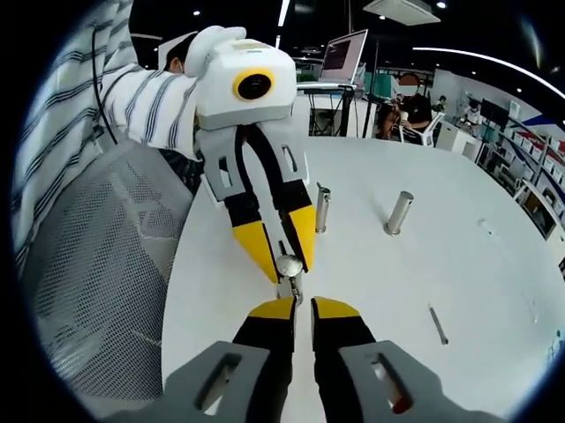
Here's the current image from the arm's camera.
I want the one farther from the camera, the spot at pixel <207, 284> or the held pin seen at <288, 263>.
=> spot at pixel <207, 284>
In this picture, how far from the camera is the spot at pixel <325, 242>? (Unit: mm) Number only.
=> 232
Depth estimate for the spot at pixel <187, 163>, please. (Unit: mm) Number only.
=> 692
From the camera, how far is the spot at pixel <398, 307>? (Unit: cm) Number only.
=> 16
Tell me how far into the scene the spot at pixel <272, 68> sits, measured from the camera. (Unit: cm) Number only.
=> 9
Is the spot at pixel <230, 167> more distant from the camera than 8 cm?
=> Yes.
